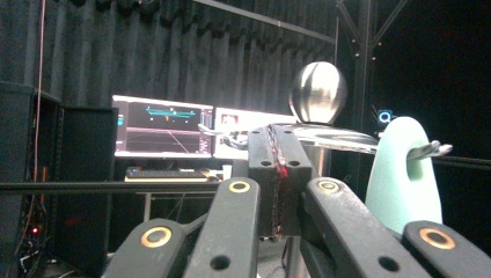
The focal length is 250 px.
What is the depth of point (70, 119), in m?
1.601
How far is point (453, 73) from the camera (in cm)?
108.1
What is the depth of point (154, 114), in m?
1.478
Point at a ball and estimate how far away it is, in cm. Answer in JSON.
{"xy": [317, 92], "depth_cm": 13.7}
